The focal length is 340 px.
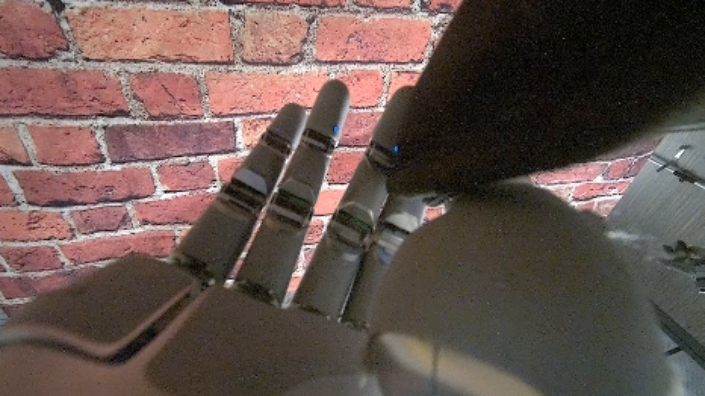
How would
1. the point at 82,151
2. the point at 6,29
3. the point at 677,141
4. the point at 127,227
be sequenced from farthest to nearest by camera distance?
the point at 677,141 → the point at 127,227 → the point at 82,151 → the point at 6,29

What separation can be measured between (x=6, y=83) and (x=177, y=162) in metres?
0.211

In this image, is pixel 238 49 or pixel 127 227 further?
pixel 127 227

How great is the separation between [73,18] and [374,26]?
376mm

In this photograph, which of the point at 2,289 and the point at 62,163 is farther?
the point at 2,289

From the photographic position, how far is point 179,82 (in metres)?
0.469

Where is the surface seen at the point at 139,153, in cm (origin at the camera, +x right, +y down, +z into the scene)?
(-32.7, -6.2, 50.9)

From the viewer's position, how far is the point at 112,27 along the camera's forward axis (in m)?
0.417

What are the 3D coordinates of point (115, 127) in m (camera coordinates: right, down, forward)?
(-0.341, -0.092, 0.479)

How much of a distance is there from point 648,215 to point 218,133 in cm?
220.8

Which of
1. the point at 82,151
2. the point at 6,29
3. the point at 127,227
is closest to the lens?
the point at 6,29

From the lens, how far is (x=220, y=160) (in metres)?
0.559

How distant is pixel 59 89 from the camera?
43.7 centimetres

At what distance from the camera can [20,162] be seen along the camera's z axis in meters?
0.473

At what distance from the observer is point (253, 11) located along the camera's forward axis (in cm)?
45.0

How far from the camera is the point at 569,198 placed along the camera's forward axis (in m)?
0.923

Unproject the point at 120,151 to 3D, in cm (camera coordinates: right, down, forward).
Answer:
(-35.1, -6.3, 49.9)

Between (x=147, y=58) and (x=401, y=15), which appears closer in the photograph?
(x=147, y=58)

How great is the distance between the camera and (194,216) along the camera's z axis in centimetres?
60.8

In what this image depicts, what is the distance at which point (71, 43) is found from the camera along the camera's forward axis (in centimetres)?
41.4

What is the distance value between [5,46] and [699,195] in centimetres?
243.4

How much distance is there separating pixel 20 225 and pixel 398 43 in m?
0.665

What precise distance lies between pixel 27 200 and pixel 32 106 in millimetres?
157
